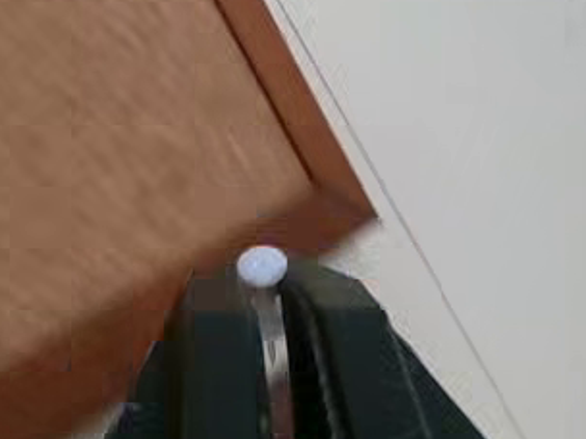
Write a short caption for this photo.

A dark gripper holds a small pale-headed object near the corner of a wood-framed brown board.

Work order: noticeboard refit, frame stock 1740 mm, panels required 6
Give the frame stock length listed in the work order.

1740 mm

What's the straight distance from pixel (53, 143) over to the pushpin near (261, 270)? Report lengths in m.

0.074

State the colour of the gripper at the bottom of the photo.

The gripper is mostly black.

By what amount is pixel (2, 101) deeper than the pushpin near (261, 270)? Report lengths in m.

0.047

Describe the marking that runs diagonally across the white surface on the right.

A thin grey line

